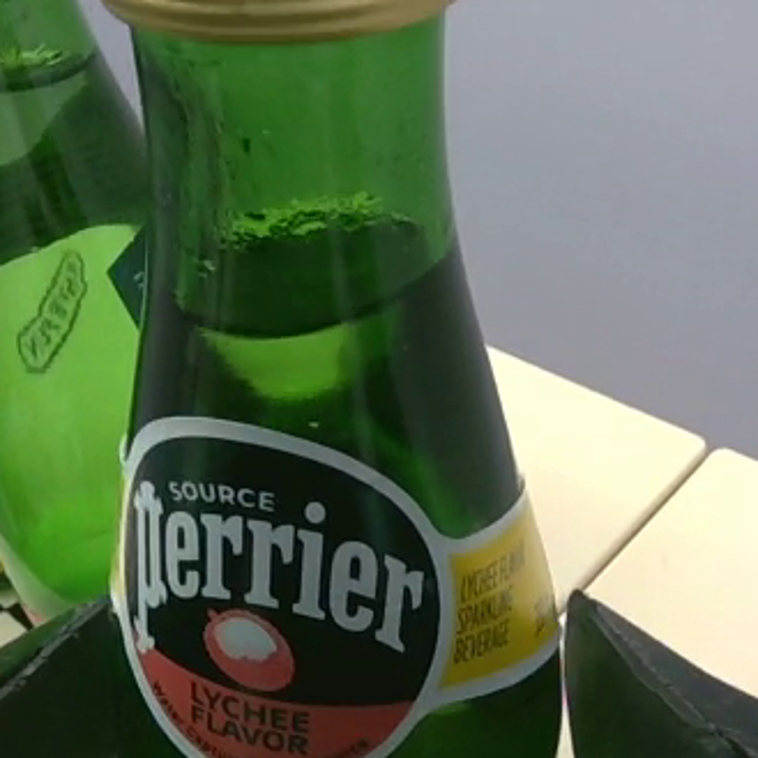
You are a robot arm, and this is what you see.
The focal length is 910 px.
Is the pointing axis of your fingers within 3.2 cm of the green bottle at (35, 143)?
Nope
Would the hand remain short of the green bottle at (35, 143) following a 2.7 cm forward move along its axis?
Yep
